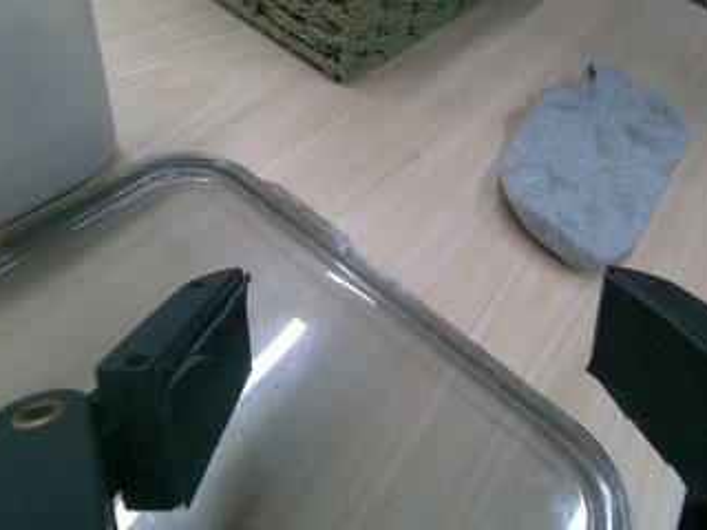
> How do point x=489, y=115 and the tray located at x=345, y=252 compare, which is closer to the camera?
The tray located at x=345, y=252.
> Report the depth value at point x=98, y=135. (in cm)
16.3 centimetres.
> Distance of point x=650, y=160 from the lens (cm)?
23.7 centimetres.
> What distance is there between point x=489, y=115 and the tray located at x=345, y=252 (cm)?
12.2 centimetres.
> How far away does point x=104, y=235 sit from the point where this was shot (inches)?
6.4 inches.
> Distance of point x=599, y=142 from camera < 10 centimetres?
No.
